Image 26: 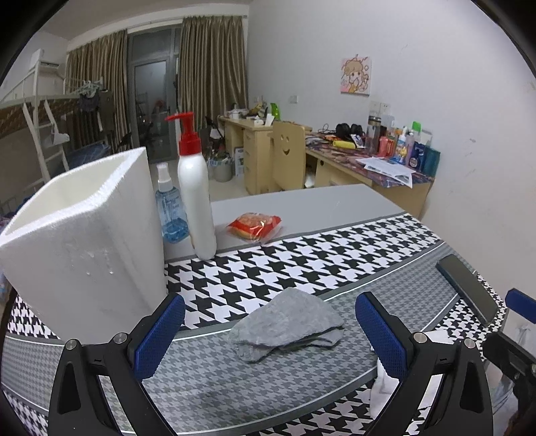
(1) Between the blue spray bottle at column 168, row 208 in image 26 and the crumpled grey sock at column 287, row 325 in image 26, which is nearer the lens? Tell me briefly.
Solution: The crumpled grey sock is closer.
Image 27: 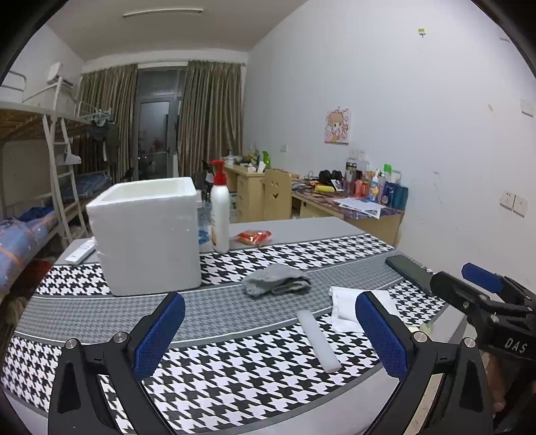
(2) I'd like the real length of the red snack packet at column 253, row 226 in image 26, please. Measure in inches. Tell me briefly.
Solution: It measures roughly 3.1in.
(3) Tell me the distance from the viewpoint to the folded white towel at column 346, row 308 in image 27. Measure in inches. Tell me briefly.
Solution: The camera is 11.2in from the folded white towel at column 346, row 308 in image 27.
